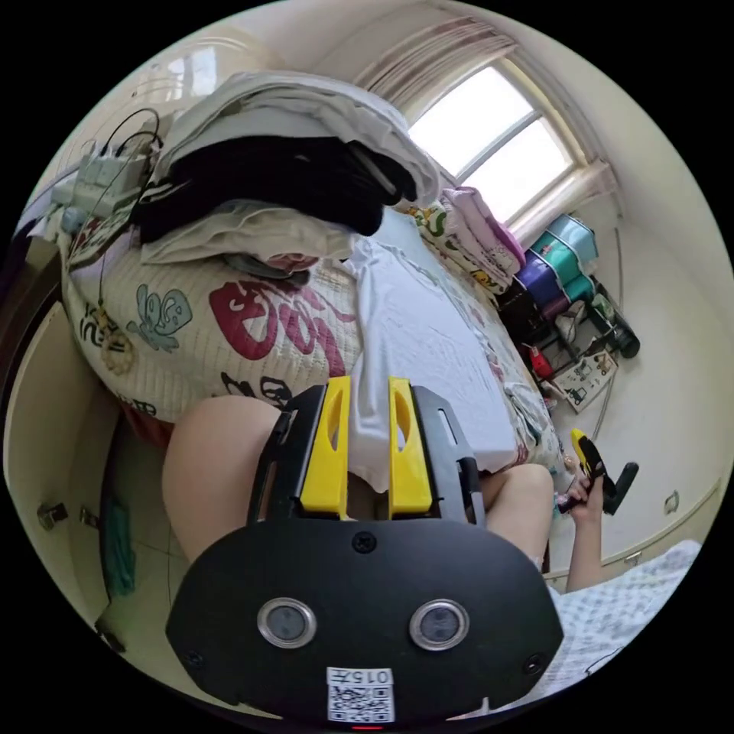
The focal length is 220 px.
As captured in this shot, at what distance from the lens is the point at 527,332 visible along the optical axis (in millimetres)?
1990

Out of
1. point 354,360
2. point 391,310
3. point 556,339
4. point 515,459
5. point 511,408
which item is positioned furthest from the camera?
point 556,339

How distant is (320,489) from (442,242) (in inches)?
65.75

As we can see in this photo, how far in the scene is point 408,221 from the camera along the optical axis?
4.390 ft

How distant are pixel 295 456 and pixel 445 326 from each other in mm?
563

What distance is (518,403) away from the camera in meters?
0.702

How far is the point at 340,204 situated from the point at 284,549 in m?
0.242

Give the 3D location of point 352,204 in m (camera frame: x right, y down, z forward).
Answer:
(-0.016, -0.164, 0.169)

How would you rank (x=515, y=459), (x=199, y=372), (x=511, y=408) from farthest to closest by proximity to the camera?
1. (x=511, y=408)
2. (x=515, y=459)
3. (x=199, y=372)

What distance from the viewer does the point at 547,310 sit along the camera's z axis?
1.764 m

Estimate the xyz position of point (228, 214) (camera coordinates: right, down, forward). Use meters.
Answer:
(-0.135, -0.155, 0.147)

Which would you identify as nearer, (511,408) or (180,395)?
(180,395)

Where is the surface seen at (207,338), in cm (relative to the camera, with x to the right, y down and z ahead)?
(-17.4, -3.9, 19.2)

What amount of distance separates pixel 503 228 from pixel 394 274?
141.9 cm

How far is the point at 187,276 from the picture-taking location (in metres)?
0.180

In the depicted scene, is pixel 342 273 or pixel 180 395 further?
pixel 342 273

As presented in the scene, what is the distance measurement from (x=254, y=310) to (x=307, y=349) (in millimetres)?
80

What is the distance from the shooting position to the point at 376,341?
13.06 inches

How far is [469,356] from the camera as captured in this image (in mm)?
557

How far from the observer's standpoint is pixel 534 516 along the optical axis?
1.214 feet

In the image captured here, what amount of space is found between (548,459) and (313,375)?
118.4cm

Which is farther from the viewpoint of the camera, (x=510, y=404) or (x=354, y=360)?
(x=510, y=404)

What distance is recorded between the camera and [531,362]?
6.064 ft
